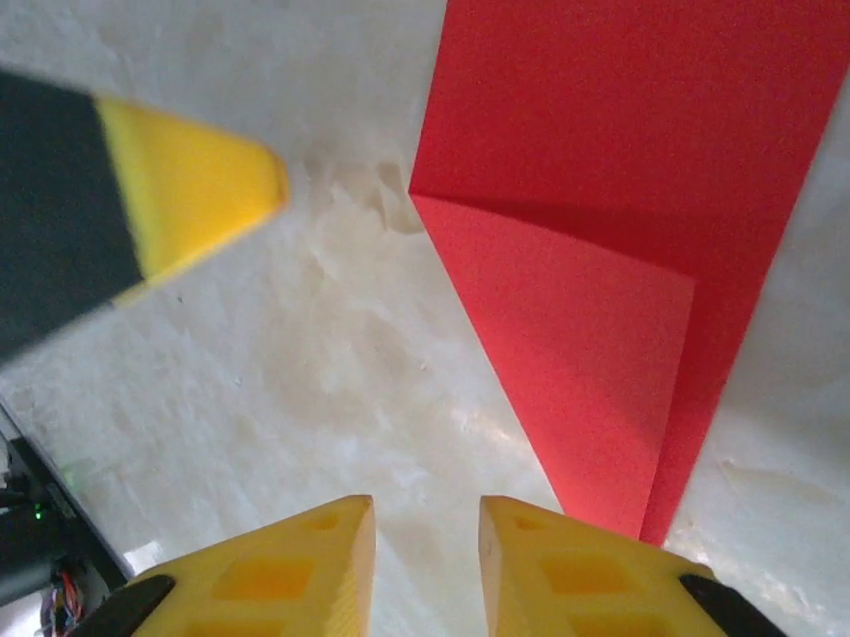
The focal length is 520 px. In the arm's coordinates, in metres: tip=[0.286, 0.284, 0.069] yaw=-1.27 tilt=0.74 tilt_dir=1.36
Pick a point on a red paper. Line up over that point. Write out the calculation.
Red paper: pixel (651, 129)
Where the gripper would land: (564, 436)
Gap right in the image ~ 0.019 m
Gap up in the image ~ 0.076 m
Image right, in the arm's axes = (cos(yaw), sin(yaw)) = (cos(-1.27), sin(-1.27)) = (0.296, -0.955)
Image up, in the arm's axes = (-sin(yaw), cos(yaw)) = (0.955, 0.296)
Move = gap right * image right + gap up * image up = 0.019 * (0.296, -0.955) + 0.076 * (0.955, 0.296) = (0.078, 0.004) m
Target = tip + move = (0.286, 0.284) + (0.078, 0.004) = (0.364, 0.288) m
Length of the move = sqrt(0.078**2 + 0.004**2) = 0.078 m
Already lined up (within 0.02 m)? 0.078 >= 0.02, so no
